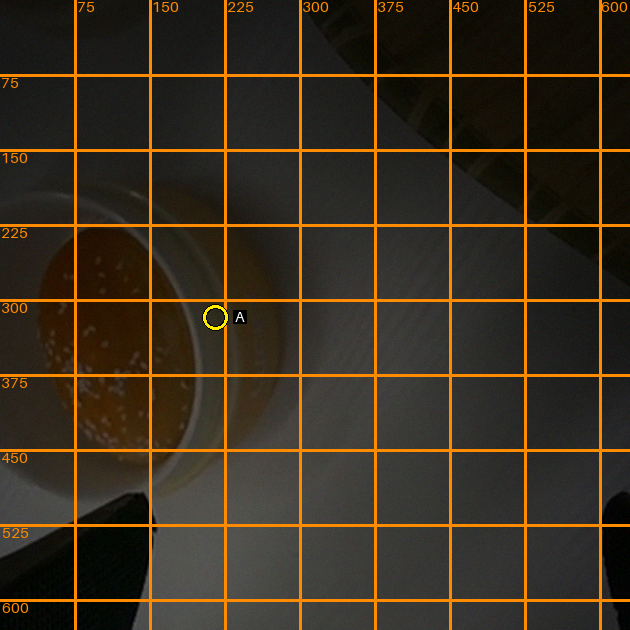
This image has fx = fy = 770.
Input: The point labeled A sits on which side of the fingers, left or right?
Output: left
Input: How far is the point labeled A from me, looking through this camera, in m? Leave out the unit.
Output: 0.250
